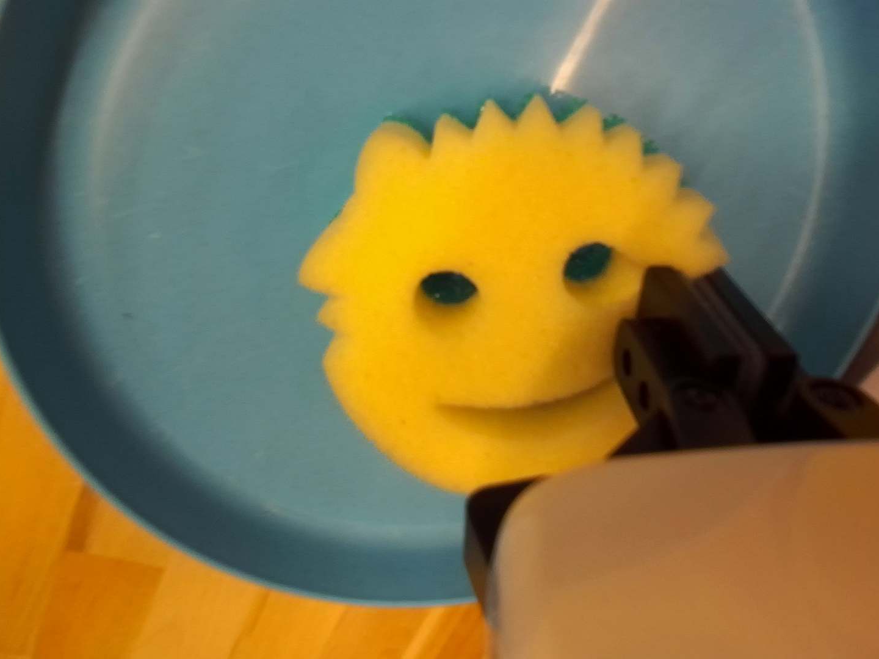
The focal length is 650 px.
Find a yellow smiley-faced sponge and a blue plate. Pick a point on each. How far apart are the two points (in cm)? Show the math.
Yellow smiley-faced sponge: at (489, 246), depth ≈ 14.8 cm
Blue plate: at (176, 115), depth ≈ 16.4 cm
Offset in the image plane ≈ 8.5 cm
Depth offset = 16.4 - 14.8 = 1.6 cm
Straight-line distance = √(offset in the image plane² + depth offset²) = √(8.5² + 1.6²) = 8.6 cm
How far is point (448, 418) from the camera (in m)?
0.166
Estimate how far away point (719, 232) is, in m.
0.202
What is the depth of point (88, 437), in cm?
18.5
